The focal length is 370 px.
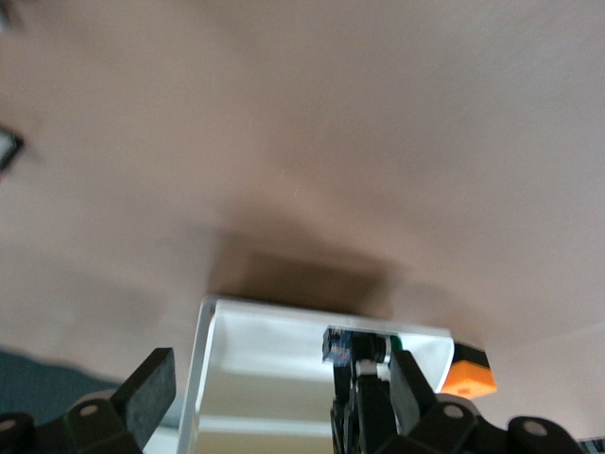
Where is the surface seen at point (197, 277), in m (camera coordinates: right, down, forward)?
(-0.139, 0.060, 0.471)

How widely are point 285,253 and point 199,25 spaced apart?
0.831ft

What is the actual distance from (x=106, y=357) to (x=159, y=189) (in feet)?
1.547

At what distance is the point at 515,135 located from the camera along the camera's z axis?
30.3cm

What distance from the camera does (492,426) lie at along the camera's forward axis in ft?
0.341

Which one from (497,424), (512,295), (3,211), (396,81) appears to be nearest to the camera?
(396,81)

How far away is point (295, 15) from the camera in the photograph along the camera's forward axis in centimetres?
23.8

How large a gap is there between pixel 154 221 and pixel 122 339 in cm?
32.5

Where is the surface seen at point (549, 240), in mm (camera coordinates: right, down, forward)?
(271, 11, 403)

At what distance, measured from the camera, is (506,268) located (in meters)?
0.443

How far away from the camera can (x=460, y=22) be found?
0.239m

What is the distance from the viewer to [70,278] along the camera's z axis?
47.7 centimetres

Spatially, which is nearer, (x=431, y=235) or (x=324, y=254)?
(x=431, y=235)

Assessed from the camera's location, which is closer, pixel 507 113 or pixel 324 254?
pixel 507 113

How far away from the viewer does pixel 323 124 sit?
298 mm

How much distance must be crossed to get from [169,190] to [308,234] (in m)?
0.150

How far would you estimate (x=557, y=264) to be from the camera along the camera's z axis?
17.15 inches

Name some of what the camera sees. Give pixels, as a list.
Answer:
- button (336, 345)
- drawer (284, 340)
